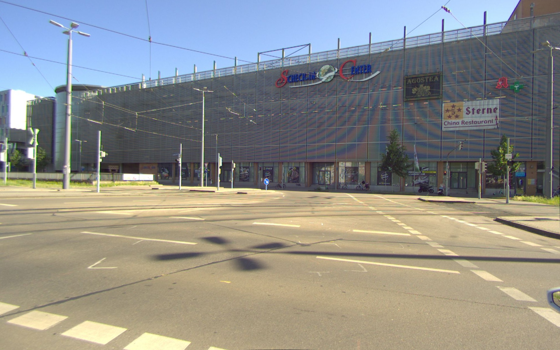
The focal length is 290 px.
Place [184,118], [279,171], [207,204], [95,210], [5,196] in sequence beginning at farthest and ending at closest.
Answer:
[184,118] > [279,171] > [5,196] > [207,204] > [95,210]

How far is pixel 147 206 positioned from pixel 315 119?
139 feet

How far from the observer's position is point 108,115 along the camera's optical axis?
248 feet

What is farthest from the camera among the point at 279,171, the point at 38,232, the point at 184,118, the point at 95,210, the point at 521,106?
the point at 184,118

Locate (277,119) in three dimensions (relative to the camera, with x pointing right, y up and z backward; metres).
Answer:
(-0.85, 10.42, -54.21)

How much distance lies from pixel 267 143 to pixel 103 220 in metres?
47.8

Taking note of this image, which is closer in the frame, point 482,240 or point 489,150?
point 482,240

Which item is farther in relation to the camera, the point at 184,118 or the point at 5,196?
the point at 184,118

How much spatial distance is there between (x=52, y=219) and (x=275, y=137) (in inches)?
1868

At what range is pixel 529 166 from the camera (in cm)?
3950

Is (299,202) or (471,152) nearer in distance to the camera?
(299,202)

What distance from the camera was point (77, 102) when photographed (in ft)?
260

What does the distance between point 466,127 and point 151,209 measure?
45367 mm

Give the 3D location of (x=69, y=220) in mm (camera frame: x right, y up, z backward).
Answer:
(-5804, -1145, -7835)

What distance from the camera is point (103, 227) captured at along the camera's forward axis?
707cm

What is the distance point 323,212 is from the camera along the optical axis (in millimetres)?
11168

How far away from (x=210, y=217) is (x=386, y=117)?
43180 millimetres

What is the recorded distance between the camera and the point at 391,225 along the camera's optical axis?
27.8ft

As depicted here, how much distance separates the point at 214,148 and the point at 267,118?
1308 cm

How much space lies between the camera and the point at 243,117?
188ft

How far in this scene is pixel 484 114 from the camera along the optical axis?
40991 mm

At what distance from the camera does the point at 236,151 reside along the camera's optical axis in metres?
58.3

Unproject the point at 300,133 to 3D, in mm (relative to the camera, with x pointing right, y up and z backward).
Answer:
(3361, 7796, -52922)
